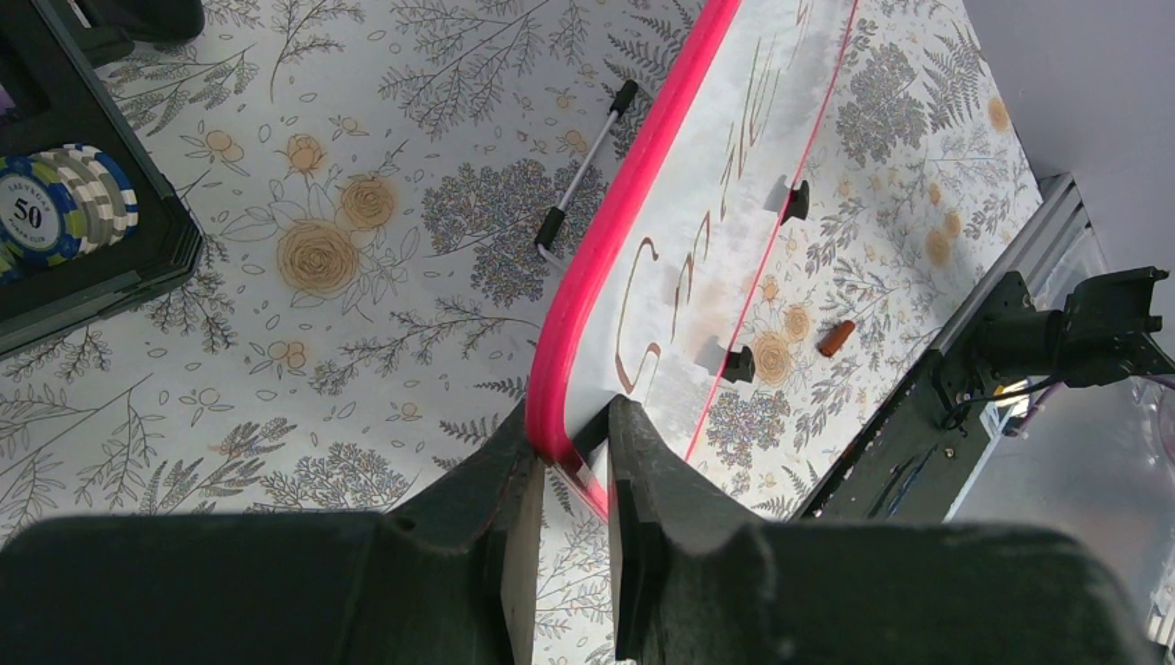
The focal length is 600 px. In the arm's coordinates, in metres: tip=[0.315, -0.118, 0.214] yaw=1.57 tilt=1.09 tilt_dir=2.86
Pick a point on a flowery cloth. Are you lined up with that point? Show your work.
Flowery cloth: at (365, 130)
Spot straight below the gripper: (411, 418)
Offset right in the picture ≈ -0.035 m
Offset up in the picture ≈ 0.157 m
Picture right, in the arm's axes = (cos(yaw), sin(yaw)) = (cos(1.57), sin(1.57)) = (0.001, 1.000)
Picture up, in the arm's axes = (-sin(yaw), cos(yaw)) = (-1.000, 0.001)
Move = offset right × picture right + offset up × picture up = -0.035 × (0.001, 1.000) + 0.157 × (-1.000, 0.001) = (-0.157, -0.035) m
New position = tip + move = (0.315, -0.118) + (-0.157, -0.035) = (0.158, -0.153) m
Length of the move = √((-0.157)² + (-0.035)²) = 0.161 m
Lined up (within 0.02 m)? 0.161 ≥ 0.02, so no
